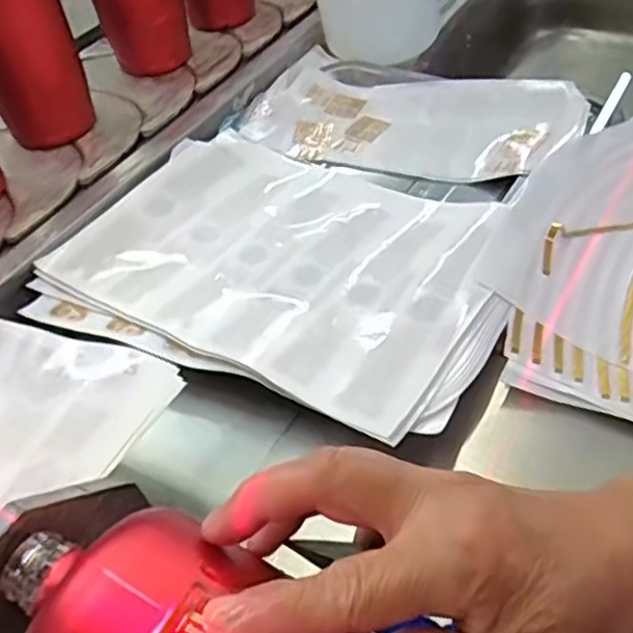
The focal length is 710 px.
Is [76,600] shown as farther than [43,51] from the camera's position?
No

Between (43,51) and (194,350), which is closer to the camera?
(194,350)

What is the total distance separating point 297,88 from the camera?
0.691 m

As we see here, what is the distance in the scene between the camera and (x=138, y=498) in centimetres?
32.2

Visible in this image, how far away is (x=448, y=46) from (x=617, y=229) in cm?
43.5

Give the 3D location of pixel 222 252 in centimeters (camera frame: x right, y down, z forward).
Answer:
(-6.9, -4.9, 53.7)

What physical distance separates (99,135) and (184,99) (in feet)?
0.278

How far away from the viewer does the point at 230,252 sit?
53.6 centimetres

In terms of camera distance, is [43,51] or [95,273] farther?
[43,51]

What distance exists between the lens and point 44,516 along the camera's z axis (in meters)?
0.286

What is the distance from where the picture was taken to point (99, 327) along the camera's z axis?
0.488m

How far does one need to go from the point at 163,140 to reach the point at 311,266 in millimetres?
220

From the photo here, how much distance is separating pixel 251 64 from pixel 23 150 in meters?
0.230

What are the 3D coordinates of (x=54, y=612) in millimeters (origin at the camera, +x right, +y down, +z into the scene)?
(-85, 95, 251)

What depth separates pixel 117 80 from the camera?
0.728m

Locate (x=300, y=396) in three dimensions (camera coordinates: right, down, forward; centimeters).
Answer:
(-0.8, 4.5, 41.6)

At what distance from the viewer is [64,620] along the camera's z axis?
0.817 feet

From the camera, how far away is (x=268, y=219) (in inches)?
21.92

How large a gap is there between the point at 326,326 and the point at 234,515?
0.722ft

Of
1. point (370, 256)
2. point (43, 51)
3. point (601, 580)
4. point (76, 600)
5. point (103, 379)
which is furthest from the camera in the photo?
point (43, 51)

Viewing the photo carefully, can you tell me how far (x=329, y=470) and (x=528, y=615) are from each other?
7.4 centimetres

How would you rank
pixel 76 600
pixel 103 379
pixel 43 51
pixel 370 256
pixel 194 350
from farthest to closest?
pixel 43 51 → pixel 370 256 → pixel 194 350 → pixel 103 379 → pixel 76 600

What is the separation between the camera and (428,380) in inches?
16.10
